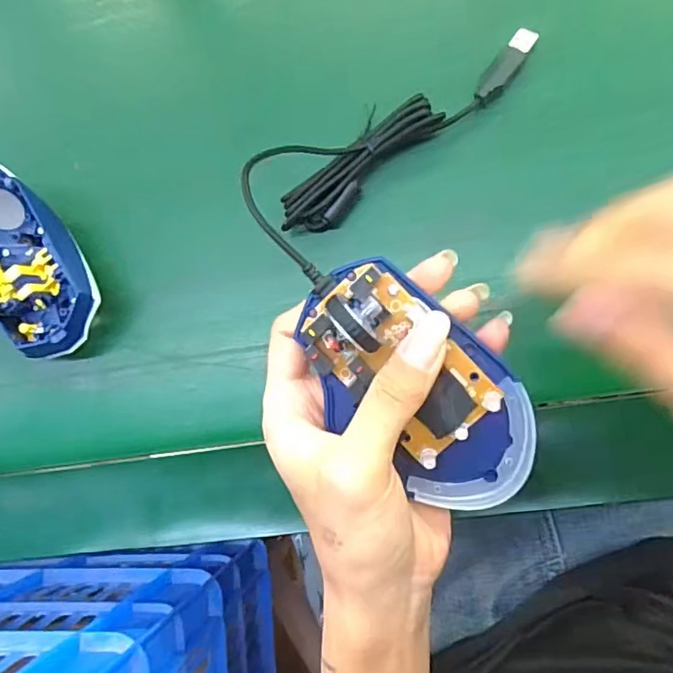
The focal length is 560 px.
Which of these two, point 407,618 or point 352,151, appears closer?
point 407,618

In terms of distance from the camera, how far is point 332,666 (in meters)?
0.234

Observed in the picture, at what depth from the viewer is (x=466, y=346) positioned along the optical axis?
226mm

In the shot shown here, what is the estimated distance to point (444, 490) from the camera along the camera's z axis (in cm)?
23.6

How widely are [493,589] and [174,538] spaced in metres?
0.192

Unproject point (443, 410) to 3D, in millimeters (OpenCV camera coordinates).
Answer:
(44, 30, 227)

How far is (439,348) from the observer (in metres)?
0.212

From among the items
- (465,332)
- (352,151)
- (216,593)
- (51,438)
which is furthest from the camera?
(216,593)

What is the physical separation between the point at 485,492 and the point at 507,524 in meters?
0.132

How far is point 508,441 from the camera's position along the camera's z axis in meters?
0.233

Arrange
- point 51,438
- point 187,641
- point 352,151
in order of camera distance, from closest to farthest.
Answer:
1. point 352,151
2. point 51,438
3. point 187,641

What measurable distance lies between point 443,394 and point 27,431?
266 mm

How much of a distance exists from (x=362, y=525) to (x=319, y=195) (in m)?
0.180

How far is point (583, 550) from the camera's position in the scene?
336mm

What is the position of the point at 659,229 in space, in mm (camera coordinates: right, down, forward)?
(109, -36, 188)

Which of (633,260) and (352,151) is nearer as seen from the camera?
(633,260)

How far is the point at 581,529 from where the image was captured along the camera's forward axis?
0.341m

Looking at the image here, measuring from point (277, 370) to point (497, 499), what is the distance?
10.8 centimetres

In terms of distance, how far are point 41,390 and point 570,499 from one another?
1.072 ft

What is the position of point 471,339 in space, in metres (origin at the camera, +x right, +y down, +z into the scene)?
(0.055, 0.001, 0.226)

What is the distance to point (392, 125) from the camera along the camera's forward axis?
0.998ft

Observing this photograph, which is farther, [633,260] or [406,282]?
[406,282]

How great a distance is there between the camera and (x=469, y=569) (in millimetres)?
343
